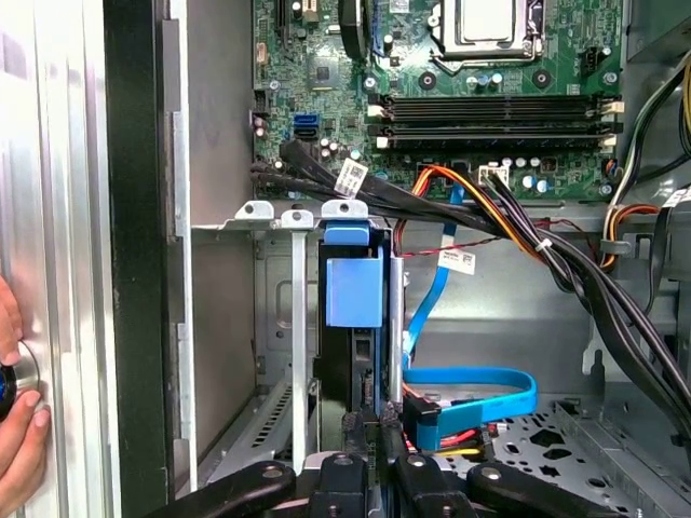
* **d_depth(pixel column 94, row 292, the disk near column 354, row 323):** 18.1 centimetres.
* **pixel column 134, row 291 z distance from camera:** 15.1 centimetres.
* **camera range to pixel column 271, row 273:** 32.1 centimetres.
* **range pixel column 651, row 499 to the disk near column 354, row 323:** 16.2 centimetres.
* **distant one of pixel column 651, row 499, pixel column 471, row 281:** Pixel column 471, row 281.
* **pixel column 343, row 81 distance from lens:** 29.1 centimetres.
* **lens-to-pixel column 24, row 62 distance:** 33.0 centimetres.
